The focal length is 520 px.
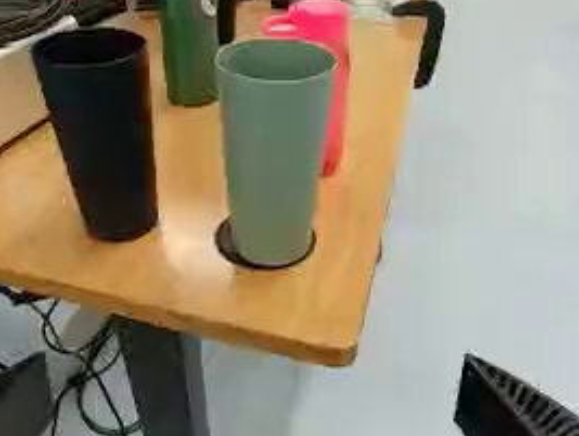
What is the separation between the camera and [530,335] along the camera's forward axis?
1.334 meters

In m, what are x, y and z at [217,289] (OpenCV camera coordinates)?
(-0.059, 0.059, 0.425)

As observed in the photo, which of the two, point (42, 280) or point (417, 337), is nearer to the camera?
point (42, 280)

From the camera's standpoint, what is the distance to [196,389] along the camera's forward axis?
2.008 feet

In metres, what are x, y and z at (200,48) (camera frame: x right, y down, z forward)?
(-0.112, -0.213, 0.660)

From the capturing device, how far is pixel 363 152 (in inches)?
24.42

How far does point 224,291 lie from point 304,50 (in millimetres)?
201

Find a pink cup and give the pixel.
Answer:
[335,120]

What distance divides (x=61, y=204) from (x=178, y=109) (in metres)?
0.239

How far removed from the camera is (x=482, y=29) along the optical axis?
11.056 feet

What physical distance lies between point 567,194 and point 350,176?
158.6cm

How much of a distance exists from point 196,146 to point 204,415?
35.1 centimetres

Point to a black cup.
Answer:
(100, 131)

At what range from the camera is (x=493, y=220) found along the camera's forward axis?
173.0 centimetres

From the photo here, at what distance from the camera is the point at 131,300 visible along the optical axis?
411mm

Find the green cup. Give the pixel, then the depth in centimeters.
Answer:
[276, 148], 37.3 centimeters

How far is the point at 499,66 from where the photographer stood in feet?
9.380

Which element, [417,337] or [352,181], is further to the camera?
[417,337]

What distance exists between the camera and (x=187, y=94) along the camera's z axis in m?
0.693
